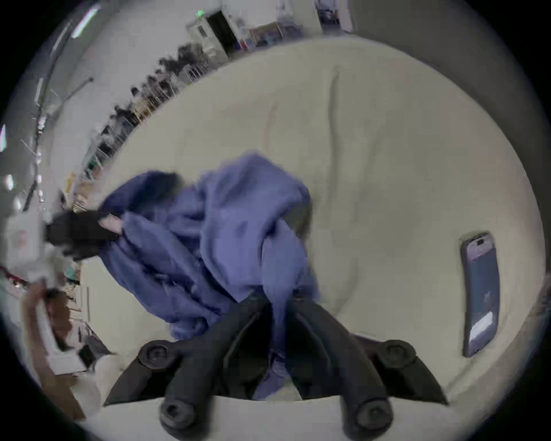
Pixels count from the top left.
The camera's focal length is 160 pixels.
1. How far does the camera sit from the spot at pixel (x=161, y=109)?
803 mm
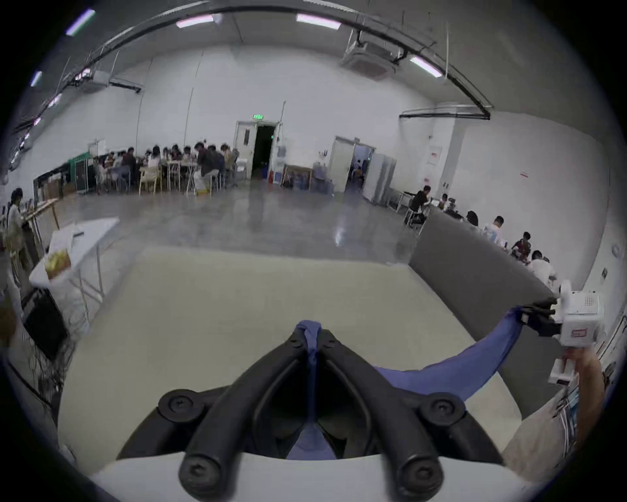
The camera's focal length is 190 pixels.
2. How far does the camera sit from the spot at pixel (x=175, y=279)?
766 mm
